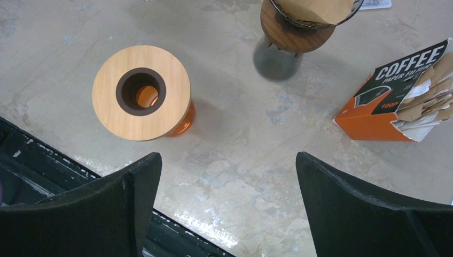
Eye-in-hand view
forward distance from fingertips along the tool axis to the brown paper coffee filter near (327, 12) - 14.8 centimeters
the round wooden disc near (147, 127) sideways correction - Left by 9.8 centimeters
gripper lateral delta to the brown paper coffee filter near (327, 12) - Right by 9.5 centimeters
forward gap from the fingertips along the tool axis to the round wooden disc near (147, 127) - 9.5 centimeters
